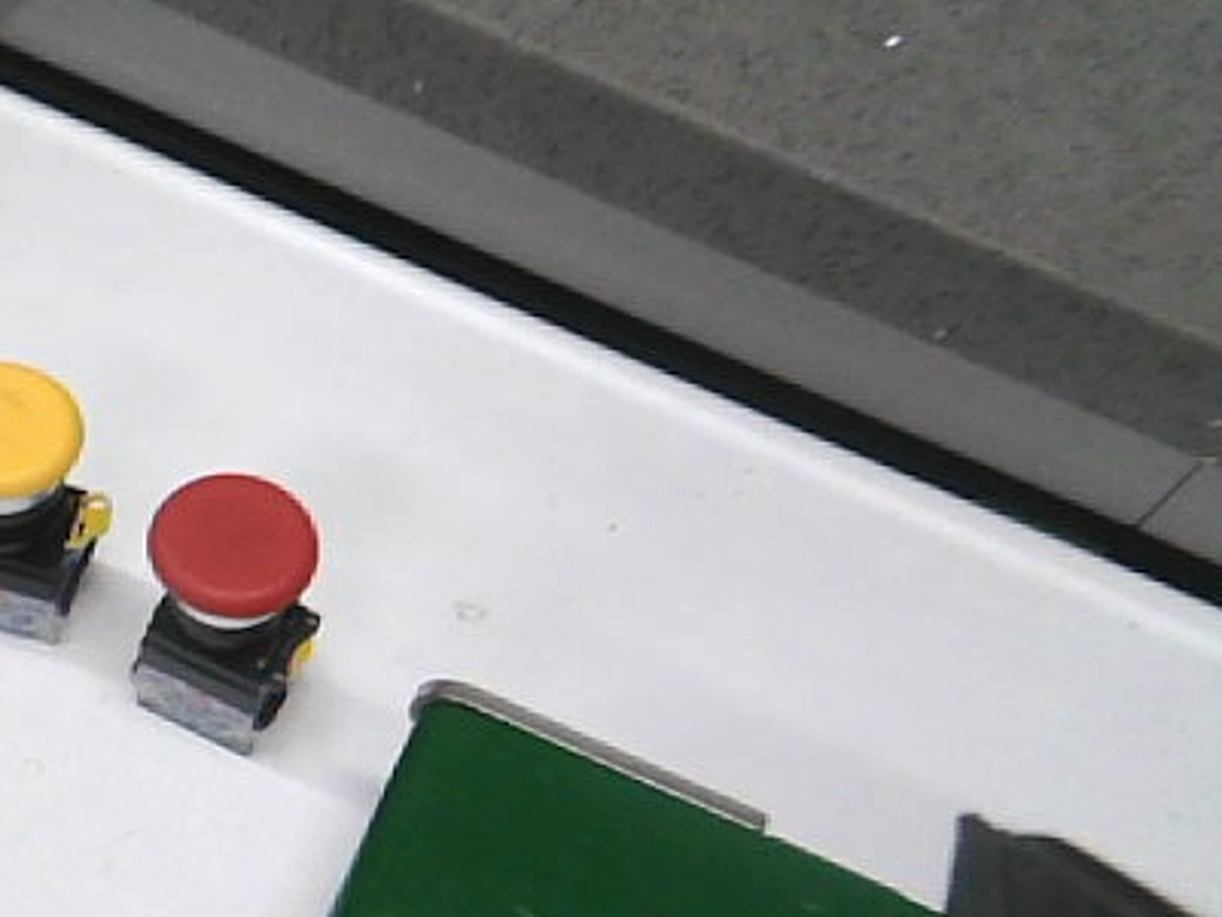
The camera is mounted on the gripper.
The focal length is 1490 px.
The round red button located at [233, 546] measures 4 cm across.
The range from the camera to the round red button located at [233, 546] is 33 cm.
